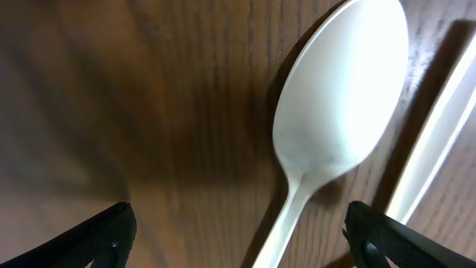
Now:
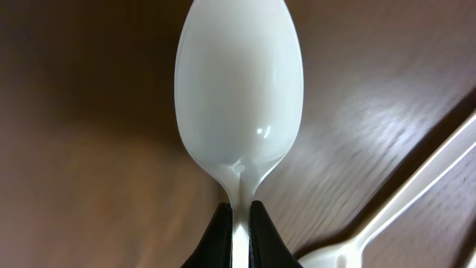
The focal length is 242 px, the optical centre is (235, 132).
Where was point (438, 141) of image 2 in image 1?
[414, 136]
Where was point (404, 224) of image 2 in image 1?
[422, 226]
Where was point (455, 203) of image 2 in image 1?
out of view
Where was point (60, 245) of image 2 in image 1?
out of view
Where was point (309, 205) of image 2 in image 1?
[303, 236]
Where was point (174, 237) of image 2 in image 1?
out of view
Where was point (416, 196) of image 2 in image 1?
[419, 197]
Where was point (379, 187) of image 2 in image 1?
[370, 199]
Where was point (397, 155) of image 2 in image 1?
[372, 164]
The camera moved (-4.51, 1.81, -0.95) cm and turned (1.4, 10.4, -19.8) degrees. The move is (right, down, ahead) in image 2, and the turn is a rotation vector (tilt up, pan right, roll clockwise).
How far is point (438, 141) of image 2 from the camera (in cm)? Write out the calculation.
In image 1: (414, 136)
Lens distortion: small
Corrected for the turn = (414, 136) rotated by (-1.4, -10.4, 19.8) degrees = (343, 188)
Parallax in x = 343 - 438 = -95 px
Pixels from centre = 343 - 235 = 108 px
Depth = (focal length · move right - pixels from centre · move ahead) / parallax = (242 · (-4.51) - 108 · (-0.95)) / (-95) = (-1091.42 - (-102.6)) / (-95) = -988.82 / (-95) = 10.4 cm
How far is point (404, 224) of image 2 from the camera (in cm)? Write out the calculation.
In image 1: (422, 226)
Lens distortion: small
Corrected for the turn = (422, 226) rotated by (-1.4, -10.4, 19.8) degrees = (324, 269)
Parallax in x = 324 - 404 = -80 px
Pixels from centre = 324 - 235 = 89 px
Depth = (focal length · move right - pixels from centre · move ahead) / parallax = (242 · (-4.51) - 89 · (-0.95)) / (-80) = (-1091.42 - (-84.55)) / (-80) = -1006.87 / (-80) = 12.6 cm
